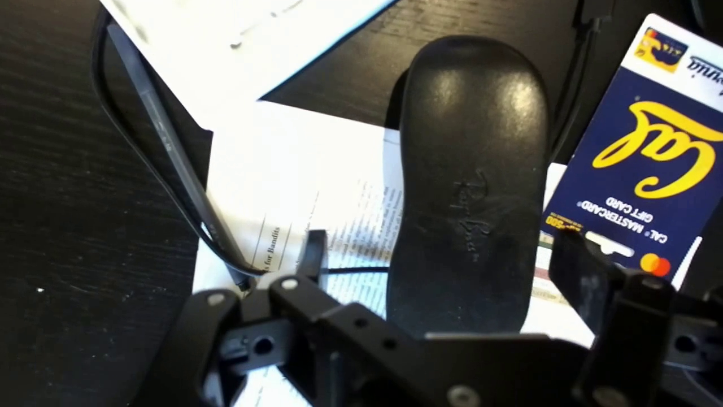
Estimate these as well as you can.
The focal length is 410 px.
Question: From where this photo was taken, how far away is the point at <597, 262>? Round it.
Answer: 13 cm

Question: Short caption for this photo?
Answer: Glasses case and gift card on desk

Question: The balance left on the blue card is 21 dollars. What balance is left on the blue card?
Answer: The blue card has 21 dollars left.

Question: Depth of the point at <230, 197> from the viewer? Round it.
Answer: 24 cm

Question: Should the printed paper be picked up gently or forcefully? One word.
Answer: Gently

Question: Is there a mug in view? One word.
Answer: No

Question: Identify whichever of the case at <469, 186> and the card at <649, 147> lies farther from the camera.
Answer: the card

